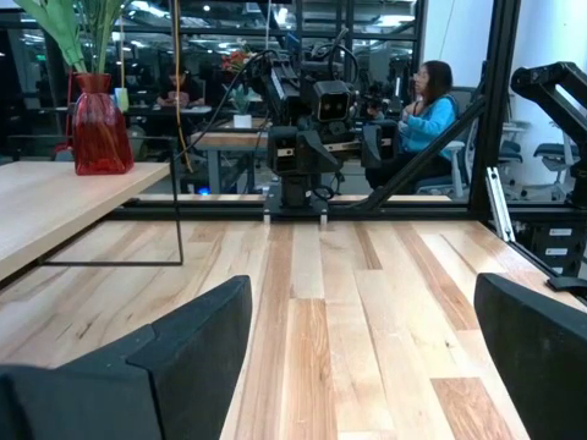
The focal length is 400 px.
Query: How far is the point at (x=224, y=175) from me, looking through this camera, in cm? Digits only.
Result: 230.3
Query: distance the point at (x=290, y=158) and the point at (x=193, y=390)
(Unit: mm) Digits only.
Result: 516
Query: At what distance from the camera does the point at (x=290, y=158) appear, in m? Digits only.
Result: 0.575
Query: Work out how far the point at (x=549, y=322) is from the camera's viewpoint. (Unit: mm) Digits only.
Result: 72
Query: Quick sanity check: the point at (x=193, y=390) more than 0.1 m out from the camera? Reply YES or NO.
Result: NO
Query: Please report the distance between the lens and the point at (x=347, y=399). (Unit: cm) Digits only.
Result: 33.3
